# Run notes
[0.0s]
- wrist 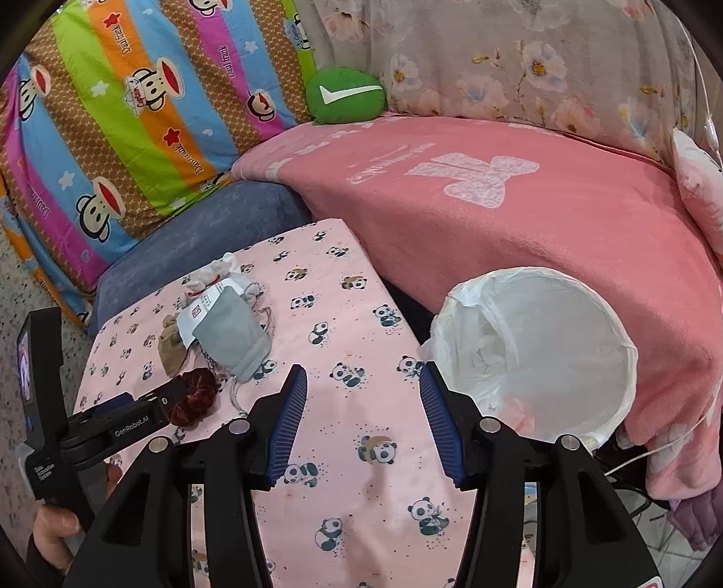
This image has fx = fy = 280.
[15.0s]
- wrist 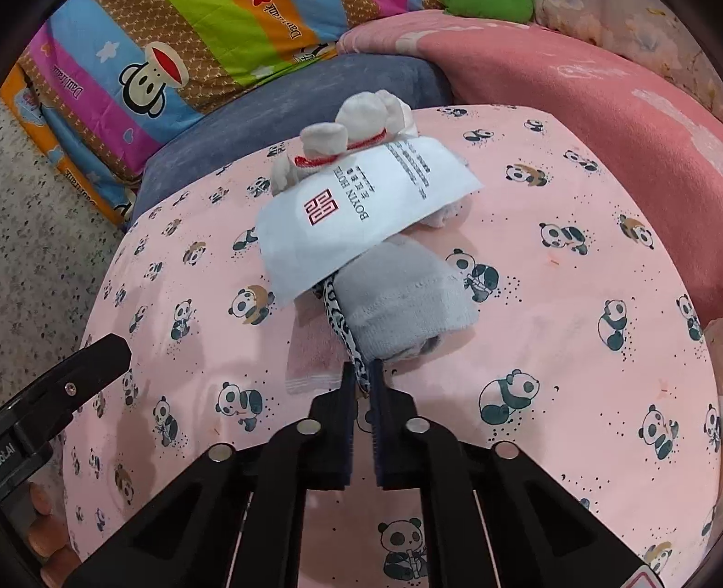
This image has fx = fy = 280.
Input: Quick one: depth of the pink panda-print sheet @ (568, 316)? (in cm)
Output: Its depth is about 12.2 cm.
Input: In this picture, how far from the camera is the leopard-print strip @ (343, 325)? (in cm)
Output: 11.7 cm or so.
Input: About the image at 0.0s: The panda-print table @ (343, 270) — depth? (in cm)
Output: 41.4 cm from the camera.
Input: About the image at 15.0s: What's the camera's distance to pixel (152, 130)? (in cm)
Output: Somewhere near 51.4 cm.
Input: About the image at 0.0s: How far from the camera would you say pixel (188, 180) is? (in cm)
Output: About 83.9 cm from the camera.
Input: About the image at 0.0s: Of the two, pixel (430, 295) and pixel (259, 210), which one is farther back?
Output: My answer is pixel (259, 210).
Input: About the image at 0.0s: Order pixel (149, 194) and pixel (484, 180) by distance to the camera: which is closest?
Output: That's pixel (484, 180).
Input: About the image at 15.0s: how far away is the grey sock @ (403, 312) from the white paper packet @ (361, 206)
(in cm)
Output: approx 5.0 cm
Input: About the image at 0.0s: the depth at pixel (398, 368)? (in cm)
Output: I'd say 28.1 cm.
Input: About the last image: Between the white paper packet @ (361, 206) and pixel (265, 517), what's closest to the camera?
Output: Should be pixel (265, 517).
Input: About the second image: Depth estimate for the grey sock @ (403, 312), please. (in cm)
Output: Somewhere near 10.8 cm.
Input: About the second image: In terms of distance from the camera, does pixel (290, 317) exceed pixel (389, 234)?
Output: yes
